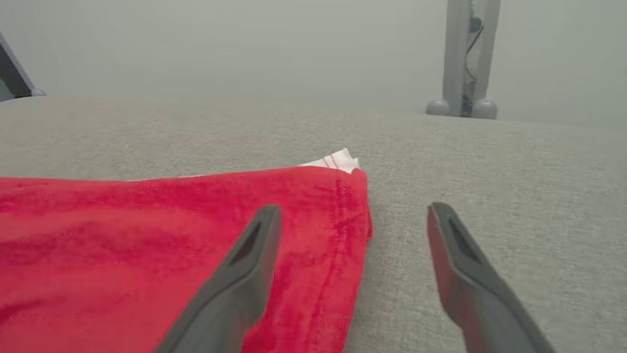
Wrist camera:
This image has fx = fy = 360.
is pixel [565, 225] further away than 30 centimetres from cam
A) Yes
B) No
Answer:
B)
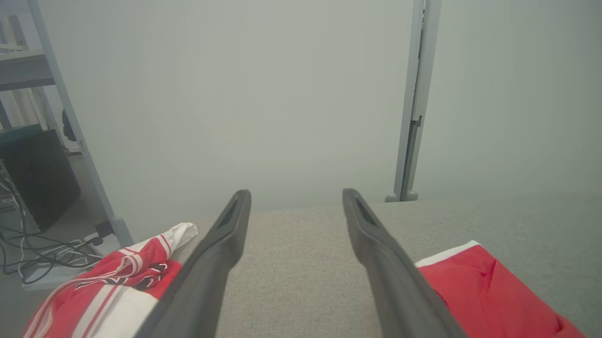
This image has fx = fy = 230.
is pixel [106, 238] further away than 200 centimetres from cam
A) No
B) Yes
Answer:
A)
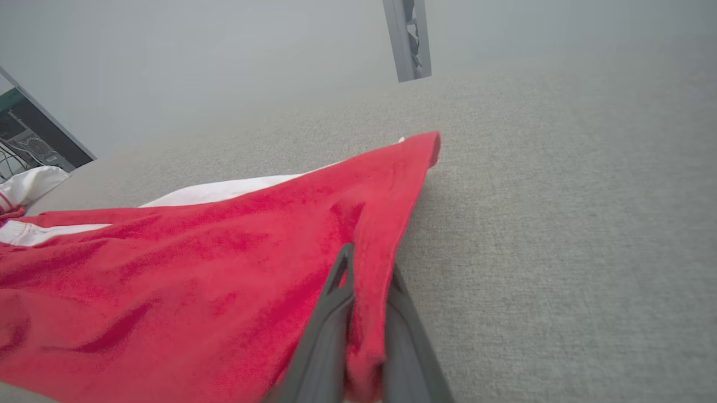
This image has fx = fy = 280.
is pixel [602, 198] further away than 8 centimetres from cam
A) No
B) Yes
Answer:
B)
